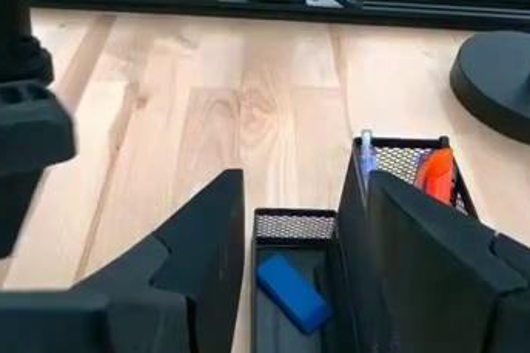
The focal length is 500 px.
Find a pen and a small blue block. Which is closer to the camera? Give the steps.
Pen: pixel (367, 156), depth ≈ 26.7 cm
Small blue block: pixel (281, 281), depth ≈ 30.3 cm
Compare the depths: 26.7 < 30.3
Answer: pen
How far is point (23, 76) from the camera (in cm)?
21.1
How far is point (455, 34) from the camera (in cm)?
55.2
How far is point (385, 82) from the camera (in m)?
0.479
